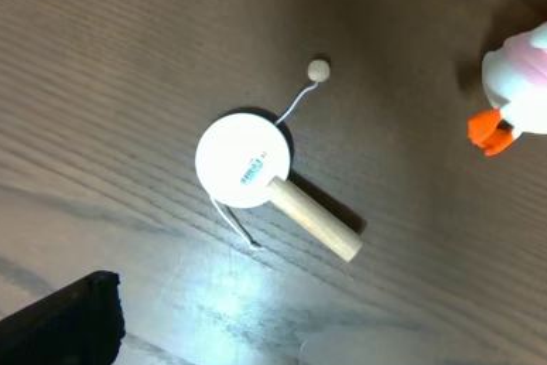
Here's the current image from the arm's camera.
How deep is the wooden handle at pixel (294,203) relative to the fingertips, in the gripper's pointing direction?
Approx. 0.132 meters
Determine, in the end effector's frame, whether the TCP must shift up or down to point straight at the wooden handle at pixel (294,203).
Down
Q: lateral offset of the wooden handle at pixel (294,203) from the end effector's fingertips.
Left: 0.020 meters
